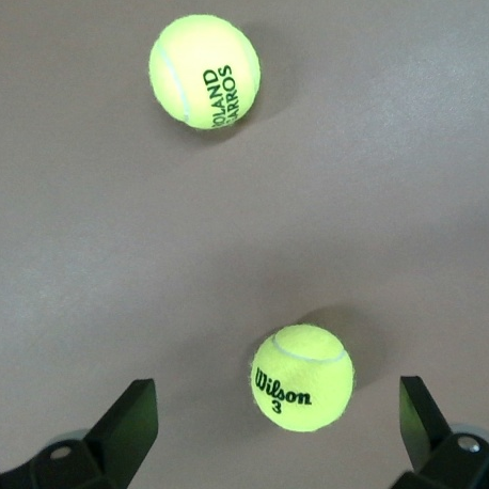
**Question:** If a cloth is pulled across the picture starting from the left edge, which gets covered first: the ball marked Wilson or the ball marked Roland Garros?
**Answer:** the ball marked Roland Garros

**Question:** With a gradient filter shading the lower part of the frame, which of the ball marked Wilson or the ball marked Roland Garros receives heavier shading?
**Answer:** the ball marked Wilson

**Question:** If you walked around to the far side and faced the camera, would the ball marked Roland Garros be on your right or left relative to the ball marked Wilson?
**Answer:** right

